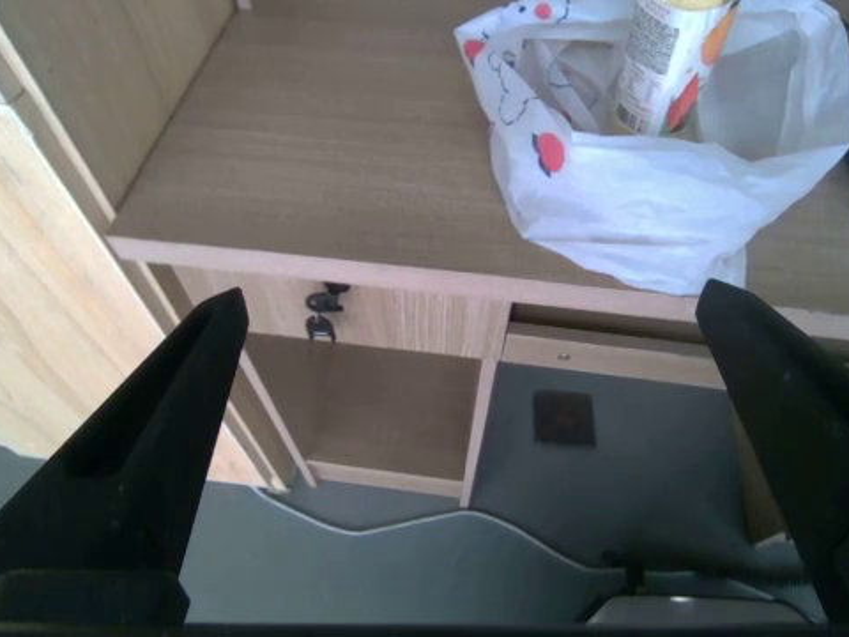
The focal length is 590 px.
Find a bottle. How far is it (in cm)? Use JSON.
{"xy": [692, 46], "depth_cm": 41.9}
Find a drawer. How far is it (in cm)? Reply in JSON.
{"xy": [393, 319], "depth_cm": 52.0}
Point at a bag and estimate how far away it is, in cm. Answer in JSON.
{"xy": [650, 206], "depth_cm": 37.6}
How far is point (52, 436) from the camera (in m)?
0.919
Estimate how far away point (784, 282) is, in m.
0.425
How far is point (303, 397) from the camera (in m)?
0.906
